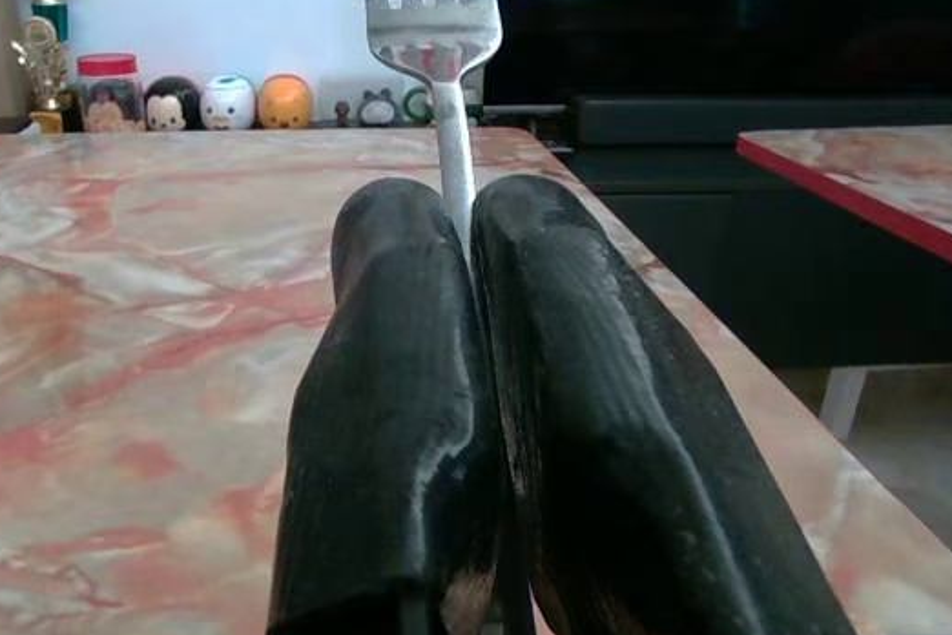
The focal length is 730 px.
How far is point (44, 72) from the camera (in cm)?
133.5
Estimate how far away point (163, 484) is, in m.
0.259
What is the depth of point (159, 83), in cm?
139.3
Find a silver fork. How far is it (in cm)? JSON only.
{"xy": [427, 41], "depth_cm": 12.2}
